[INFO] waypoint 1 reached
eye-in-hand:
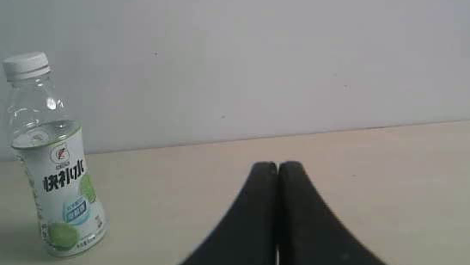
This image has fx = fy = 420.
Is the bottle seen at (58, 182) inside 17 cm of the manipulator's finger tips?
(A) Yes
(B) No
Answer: B
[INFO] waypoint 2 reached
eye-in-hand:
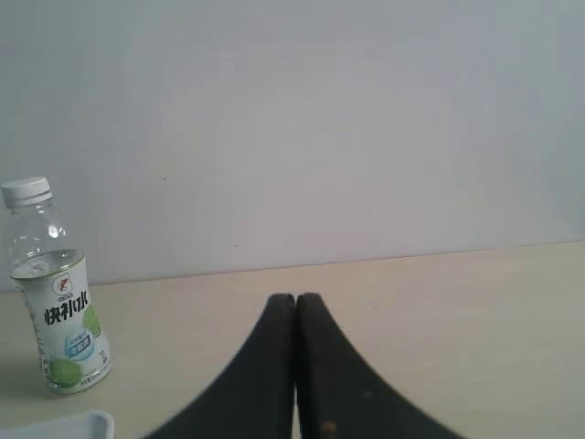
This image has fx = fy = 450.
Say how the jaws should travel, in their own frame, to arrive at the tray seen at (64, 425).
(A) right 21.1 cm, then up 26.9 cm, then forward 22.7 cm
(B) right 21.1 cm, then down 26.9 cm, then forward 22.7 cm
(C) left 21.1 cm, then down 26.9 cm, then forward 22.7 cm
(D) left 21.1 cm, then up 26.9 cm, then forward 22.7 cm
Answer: C
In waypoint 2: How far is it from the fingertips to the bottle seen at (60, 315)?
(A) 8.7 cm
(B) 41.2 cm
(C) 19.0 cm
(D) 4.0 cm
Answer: B
